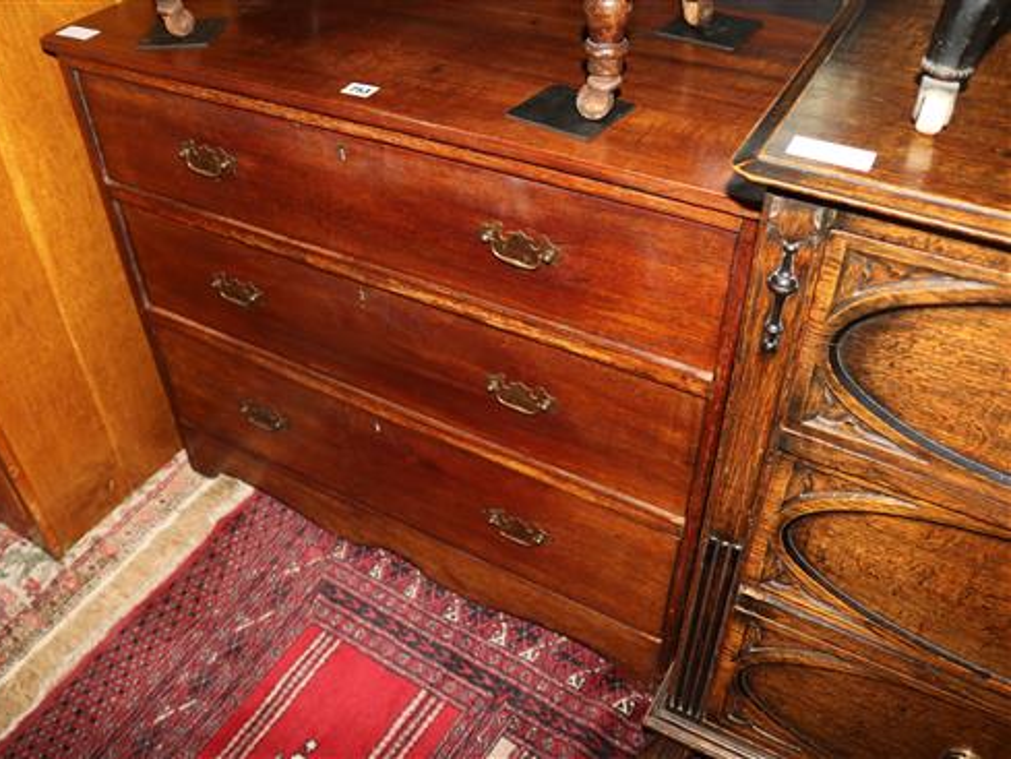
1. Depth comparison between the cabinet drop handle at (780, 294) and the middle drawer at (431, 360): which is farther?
the middle drawer
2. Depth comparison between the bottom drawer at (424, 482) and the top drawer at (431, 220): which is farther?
the bottom drawer
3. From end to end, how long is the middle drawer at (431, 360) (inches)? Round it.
33 inches
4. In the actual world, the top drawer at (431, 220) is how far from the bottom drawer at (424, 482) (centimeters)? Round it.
50 centimeters
